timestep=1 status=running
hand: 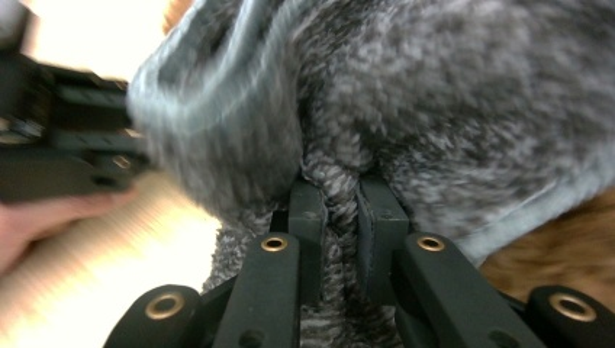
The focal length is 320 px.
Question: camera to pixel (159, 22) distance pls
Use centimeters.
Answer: About 28.9 cm

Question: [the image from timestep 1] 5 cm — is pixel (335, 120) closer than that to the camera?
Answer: Nope

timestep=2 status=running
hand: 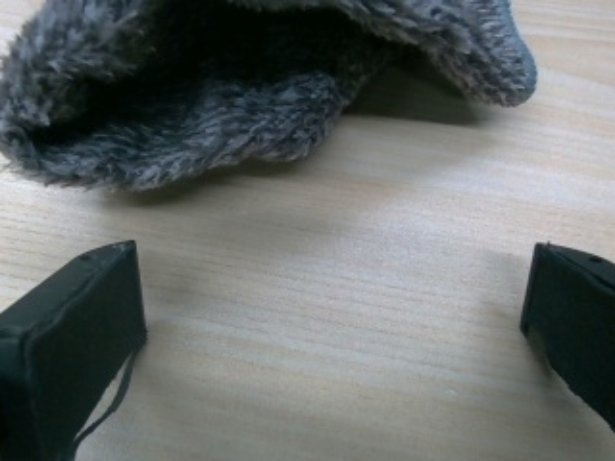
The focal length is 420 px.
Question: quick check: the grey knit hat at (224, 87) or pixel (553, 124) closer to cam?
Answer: The grey knit hat at (224, 87)

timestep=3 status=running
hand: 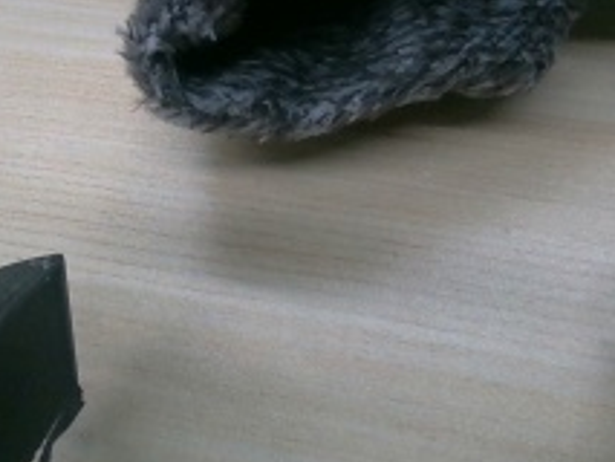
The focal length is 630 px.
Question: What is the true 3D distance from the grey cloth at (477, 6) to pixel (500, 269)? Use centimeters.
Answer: About 4.5 cm

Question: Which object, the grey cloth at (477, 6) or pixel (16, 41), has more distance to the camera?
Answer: Pixel (16, 41)

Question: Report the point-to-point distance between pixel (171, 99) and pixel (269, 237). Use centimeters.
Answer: About 3.1 cm

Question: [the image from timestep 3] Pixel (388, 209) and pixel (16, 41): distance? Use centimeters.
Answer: About 9.6 cm

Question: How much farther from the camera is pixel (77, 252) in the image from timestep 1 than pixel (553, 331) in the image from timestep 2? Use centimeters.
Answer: 12.2 cm

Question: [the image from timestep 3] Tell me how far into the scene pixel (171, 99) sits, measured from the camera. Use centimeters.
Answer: About 9.7 cm

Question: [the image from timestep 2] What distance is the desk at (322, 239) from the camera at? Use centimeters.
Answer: About 10.9 cm

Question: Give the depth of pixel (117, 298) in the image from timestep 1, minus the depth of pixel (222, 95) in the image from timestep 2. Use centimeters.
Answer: 8.7 cm

